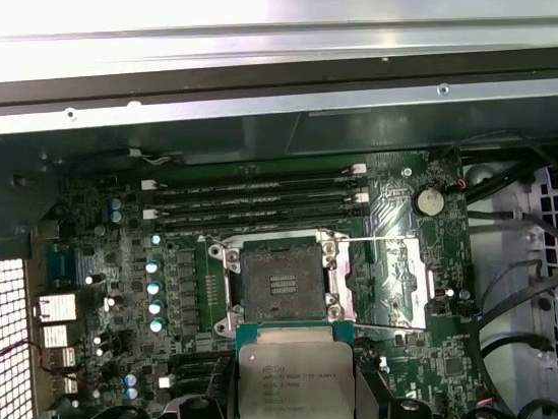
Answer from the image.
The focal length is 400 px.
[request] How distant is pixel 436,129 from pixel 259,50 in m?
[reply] 0.159 m
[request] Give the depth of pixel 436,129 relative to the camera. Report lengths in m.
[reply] 0.240 m
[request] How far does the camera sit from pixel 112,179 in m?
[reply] 0.291 m
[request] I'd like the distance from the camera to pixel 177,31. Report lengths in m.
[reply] 0.320 m
